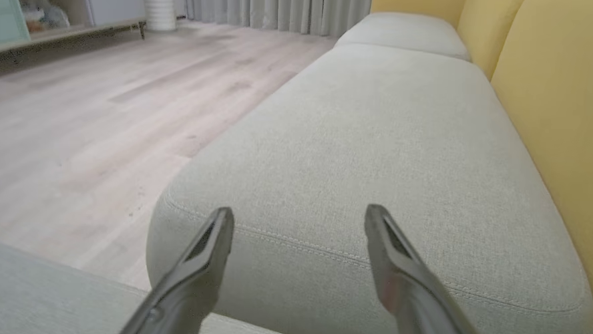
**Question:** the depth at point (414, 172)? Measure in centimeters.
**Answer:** 46.4 centimeters

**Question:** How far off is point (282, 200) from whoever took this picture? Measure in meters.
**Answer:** 0.413 meters

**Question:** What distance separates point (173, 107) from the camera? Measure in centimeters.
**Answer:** 155.3 centimeters

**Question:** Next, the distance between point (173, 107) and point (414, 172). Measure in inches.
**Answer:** 53.0 inches

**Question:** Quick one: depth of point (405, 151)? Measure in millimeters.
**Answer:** 506 millimeters

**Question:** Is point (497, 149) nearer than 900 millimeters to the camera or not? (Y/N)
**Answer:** Y

